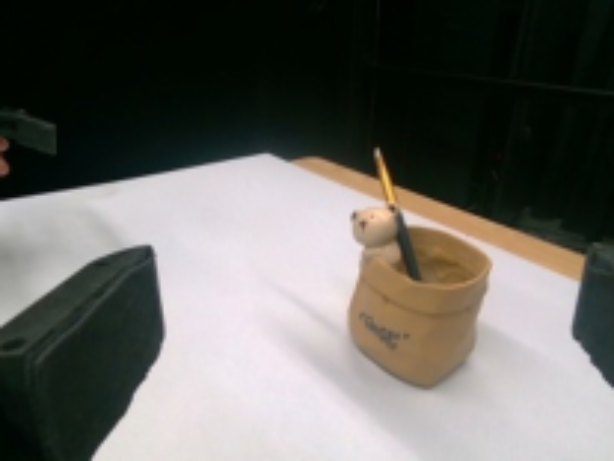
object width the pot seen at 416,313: 7.3 cm
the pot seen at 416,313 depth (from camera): 23.9 cm
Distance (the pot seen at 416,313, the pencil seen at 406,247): 5.2 cm
